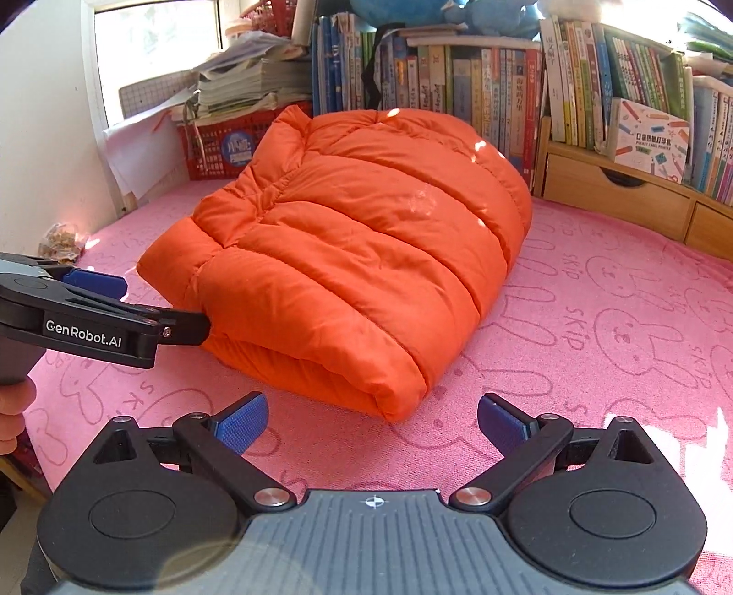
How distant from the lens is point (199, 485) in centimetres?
5.5

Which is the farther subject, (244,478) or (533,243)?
(533,243)

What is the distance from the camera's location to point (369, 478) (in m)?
0.157

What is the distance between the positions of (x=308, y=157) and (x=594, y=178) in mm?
375

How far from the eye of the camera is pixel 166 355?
230 mm

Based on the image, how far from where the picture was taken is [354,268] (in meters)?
0.161

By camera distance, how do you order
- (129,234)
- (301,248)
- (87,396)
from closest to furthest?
(301,248) < (87,396) < (129,234)

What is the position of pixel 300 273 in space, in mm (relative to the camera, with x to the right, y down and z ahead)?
(-34, -19, 156)

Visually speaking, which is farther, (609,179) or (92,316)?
(609,179)

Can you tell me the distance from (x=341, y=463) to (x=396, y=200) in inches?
5.88

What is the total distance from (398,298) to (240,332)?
0.267 feet

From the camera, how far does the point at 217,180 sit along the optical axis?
0.629 meters

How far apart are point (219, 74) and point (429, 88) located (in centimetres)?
39.2

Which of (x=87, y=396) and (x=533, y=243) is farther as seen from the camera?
(x=533, y=243)

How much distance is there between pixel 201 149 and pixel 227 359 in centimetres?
58.8

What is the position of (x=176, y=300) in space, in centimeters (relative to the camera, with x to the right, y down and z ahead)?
(-12.8, -0.9, 19.4)

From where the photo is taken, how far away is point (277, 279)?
15.3cm

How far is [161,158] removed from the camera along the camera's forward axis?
59.5 cm

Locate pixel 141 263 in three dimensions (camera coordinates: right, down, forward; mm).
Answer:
(-174, -38, 211)

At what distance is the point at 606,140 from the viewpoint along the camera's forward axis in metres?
0.374

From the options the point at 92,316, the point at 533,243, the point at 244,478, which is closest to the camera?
the point at 244,478

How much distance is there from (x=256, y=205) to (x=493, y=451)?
0.732ft

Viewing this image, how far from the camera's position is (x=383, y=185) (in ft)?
0.655
